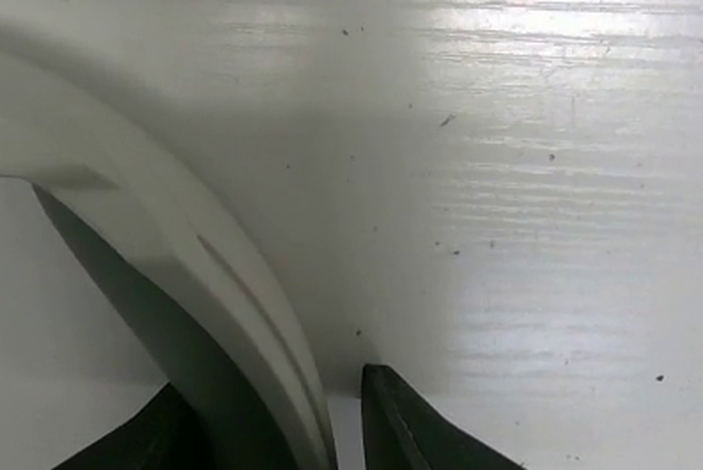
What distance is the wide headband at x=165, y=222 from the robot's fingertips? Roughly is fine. 6 cm
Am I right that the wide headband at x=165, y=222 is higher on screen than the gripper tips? yes
